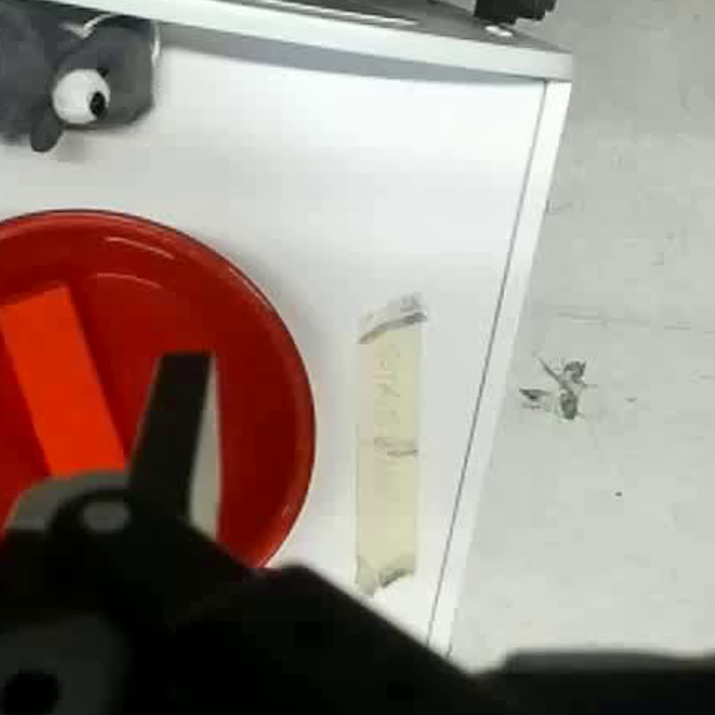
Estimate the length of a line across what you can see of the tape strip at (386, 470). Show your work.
Actual size ~ 11.8 cm
Edge pixels: (382, 587), (393, 304)
Apparent size = sqrt((393 - 382)**2 + (587 - 304)**2) = 283 px
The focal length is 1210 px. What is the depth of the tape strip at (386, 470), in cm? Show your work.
Distance from the camera = focal length * actual size / apparent size = 1210 * 11.8 / 283 = 50.5 cm
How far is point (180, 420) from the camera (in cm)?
13.3
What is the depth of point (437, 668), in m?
0.088
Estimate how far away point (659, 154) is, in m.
1.292
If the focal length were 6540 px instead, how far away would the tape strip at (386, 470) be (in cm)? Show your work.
Distance from the camera = focal length * actual size / apparent size = 6540 * 11.8 / 283 = 272.7 cm
